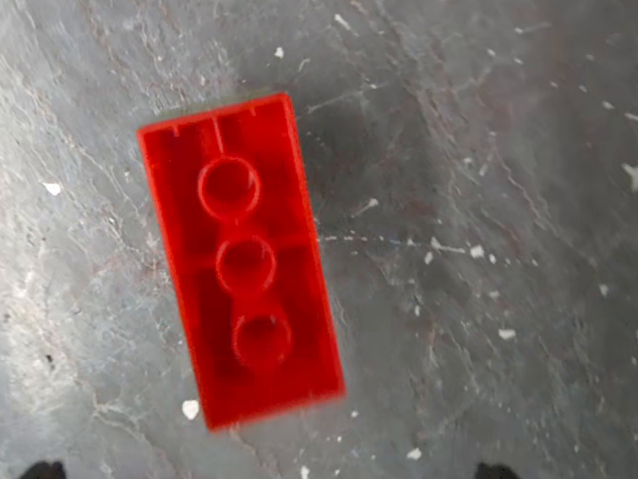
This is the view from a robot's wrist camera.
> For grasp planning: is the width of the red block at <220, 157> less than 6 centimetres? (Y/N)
Y
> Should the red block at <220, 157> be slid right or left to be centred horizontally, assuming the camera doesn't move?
right
